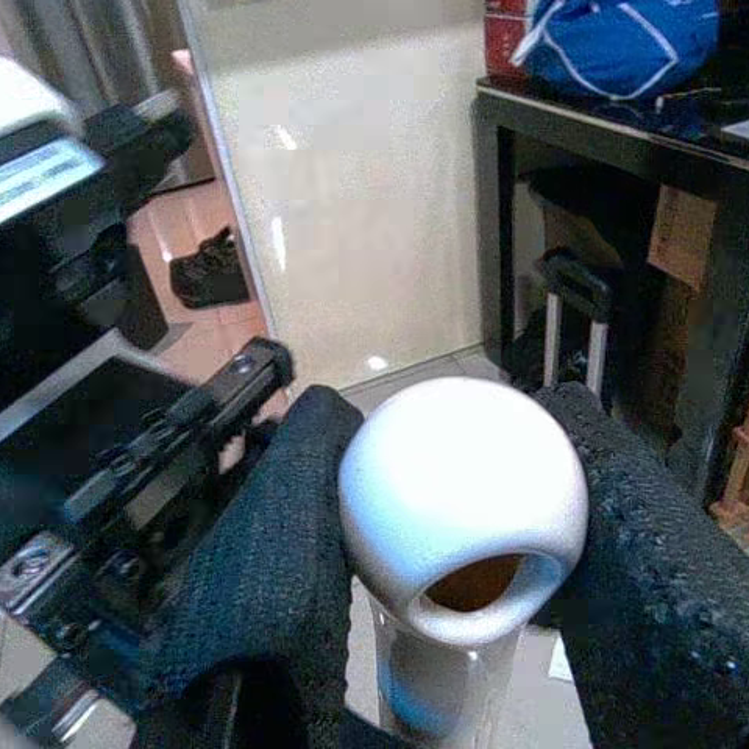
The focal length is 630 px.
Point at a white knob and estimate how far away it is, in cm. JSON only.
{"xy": [464, 503], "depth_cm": 6.6}
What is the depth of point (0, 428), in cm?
14.6
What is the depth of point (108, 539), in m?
0.124
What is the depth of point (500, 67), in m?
1.278
